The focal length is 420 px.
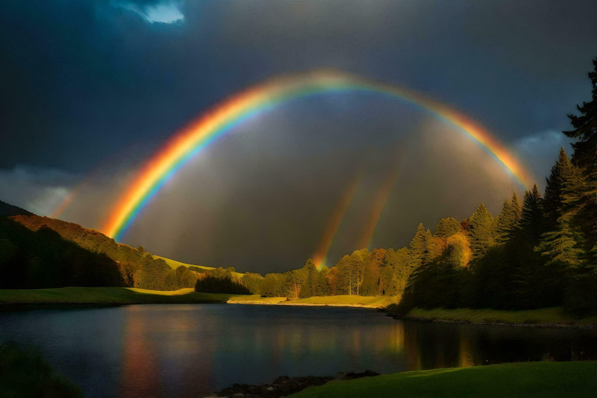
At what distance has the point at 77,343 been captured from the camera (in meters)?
50.3

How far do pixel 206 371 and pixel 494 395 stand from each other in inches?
974

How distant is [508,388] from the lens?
57.3ft

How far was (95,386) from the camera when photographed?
28.9 m

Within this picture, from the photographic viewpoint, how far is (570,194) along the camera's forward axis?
65125mm

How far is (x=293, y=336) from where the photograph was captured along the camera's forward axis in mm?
62406

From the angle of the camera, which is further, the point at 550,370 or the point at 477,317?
the point at 477,317

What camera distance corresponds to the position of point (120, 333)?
64188 mm

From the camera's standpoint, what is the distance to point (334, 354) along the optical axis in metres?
45.0

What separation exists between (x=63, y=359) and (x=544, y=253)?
64360 mm

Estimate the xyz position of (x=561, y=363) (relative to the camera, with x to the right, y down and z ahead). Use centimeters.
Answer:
(1329, 834, 2144)

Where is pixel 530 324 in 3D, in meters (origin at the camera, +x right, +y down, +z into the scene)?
(36.09, 19.48, 65.81)

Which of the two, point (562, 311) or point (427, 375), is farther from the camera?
point (562, 311)

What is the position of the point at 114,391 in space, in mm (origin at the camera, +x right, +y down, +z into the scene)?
(-11961, 12514, 27500)

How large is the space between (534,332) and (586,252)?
1485cm

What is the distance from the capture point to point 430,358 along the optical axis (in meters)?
39.8

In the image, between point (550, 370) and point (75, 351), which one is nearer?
point (550, 370)

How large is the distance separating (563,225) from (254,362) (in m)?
51.8

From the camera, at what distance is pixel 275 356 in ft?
143

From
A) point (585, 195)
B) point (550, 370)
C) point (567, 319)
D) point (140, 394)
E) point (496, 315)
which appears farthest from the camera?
point (496, 315)

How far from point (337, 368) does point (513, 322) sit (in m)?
46.6

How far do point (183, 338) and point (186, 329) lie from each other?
611 inches

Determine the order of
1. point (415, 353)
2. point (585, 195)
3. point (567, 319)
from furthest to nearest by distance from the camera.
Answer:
point (567, 319) → point (585, 195) → point (415, 353)
